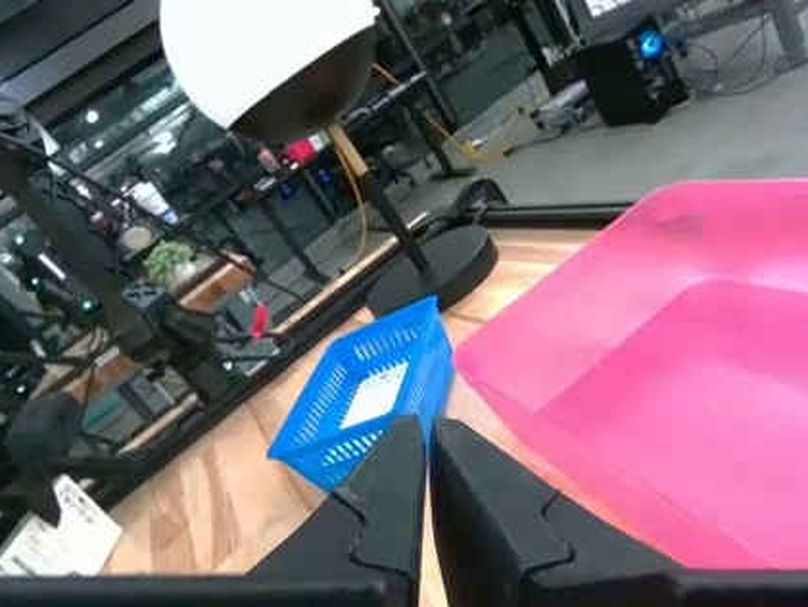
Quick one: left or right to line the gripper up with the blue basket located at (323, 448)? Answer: left
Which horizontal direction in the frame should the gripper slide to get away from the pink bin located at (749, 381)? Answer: left
